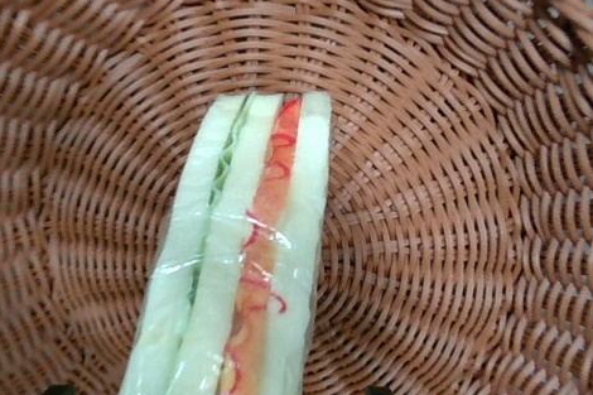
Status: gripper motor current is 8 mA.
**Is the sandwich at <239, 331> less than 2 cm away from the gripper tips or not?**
Nope

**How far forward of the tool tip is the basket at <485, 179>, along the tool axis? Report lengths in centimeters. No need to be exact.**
5 cm ahead.

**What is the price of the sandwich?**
The price of the sandwich cannot be determined from the photo.

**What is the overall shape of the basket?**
The basket appears to be round.

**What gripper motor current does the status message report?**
The status message reports a gripper motor current of 8 mA.

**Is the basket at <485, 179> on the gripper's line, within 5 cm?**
Nope

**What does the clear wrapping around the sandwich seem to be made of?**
The wrapping seems to be made of transparent plastic film.

